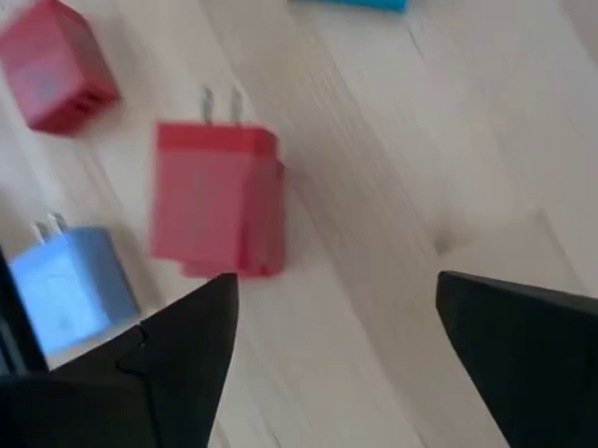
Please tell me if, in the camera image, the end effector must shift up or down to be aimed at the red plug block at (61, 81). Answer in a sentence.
Go up to aim at the red plug block at (61, 81).
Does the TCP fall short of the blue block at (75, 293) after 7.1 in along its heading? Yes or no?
no
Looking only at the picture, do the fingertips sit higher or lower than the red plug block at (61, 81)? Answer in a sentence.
The fingertips are lower in the picture.
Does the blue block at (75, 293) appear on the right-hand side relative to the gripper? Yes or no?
no
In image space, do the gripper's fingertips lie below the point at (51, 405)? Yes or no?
No.
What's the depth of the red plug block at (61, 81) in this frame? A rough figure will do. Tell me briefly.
8 in, roughly.
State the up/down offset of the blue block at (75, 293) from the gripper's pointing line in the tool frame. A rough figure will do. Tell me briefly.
Looks like 2 in down.
